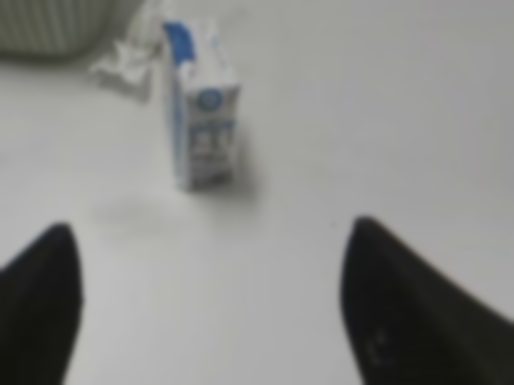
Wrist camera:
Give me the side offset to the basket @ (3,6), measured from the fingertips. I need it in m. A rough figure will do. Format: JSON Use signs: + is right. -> {"right_m": -0.15}
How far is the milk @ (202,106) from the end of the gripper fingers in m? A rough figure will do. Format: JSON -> {"value_m": 0.21}
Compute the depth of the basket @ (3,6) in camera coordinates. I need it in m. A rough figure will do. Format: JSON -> {"value_m": 0.43}
